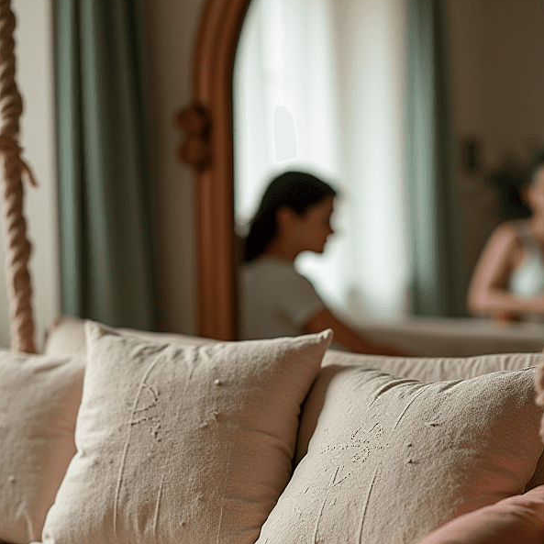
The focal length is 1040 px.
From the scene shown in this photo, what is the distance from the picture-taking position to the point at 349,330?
109 inches

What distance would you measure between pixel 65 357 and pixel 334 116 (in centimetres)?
106

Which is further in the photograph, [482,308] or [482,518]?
[482,308]

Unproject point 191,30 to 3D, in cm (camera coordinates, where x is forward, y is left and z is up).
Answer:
(305, 23, 69)

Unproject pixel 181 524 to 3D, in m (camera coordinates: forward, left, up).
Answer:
(1.77, 0.16, -0.44)

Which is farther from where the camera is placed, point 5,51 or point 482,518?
point 5,51

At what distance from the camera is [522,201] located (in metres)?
2.57

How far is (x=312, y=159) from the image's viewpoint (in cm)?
287

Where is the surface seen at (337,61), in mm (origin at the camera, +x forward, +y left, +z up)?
(2848, -174, 563)

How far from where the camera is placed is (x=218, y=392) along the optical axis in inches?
73.2

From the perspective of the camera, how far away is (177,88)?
122 inches

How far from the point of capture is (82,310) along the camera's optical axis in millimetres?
2980

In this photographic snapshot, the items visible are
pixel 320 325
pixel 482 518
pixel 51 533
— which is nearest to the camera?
pixel 482 518

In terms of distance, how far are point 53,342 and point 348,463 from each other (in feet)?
3.12

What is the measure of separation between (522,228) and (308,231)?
23.2 inches

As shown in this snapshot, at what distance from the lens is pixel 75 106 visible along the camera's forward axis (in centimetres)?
297

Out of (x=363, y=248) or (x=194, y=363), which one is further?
(x=363, y=248)

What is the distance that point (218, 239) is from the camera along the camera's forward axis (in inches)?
116

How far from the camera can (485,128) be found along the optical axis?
2.60 m

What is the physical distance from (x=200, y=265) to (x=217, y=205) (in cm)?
18

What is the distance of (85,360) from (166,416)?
36cm

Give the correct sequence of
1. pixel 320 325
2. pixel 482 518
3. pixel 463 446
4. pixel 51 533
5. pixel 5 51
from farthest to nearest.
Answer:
pixel 320 325, pixel 5 51, pixel 51 533, pixel 463 446, pixel 482 518

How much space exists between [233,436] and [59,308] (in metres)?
1.30
